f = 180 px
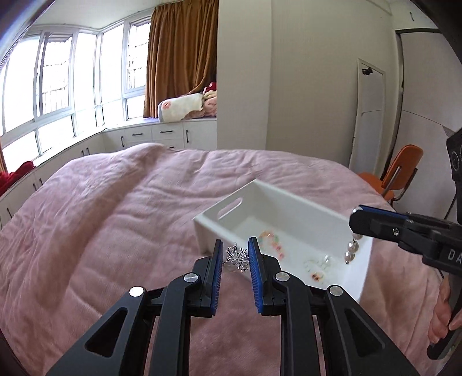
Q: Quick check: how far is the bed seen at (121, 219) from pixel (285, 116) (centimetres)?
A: 128.6 cm.
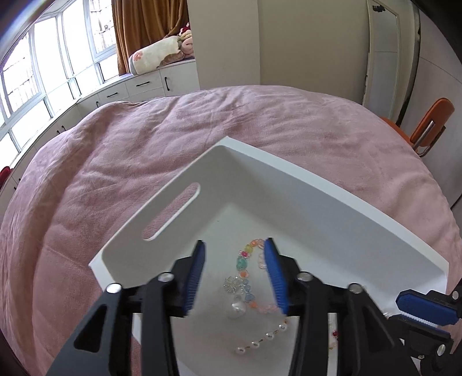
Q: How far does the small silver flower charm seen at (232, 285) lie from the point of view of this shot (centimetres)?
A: 18.3 cm.
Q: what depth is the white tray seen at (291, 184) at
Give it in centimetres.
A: 14.9 cm.
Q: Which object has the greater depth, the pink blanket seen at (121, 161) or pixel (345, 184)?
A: The pink blanket seen at (121, 161).
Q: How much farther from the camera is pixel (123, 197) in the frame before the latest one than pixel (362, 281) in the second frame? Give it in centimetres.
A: 31.1 cm.
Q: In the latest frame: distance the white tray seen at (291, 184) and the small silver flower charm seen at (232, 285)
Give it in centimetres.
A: 12.4 cm.
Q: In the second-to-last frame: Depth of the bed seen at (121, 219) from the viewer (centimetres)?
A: 37.9 cm.
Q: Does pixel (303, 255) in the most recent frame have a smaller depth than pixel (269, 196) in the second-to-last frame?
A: Yep.
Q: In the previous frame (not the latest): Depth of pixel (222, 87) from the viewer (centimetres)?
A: 108.7 cm.
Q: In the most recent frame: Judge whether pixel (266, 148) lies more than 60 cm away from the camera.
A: Nope.
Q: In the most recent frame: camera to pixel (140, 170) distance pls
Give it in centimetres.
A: 29.6 cm.
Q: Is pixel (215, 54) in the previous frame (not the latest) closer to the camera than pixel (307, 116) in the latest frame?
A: Nope.
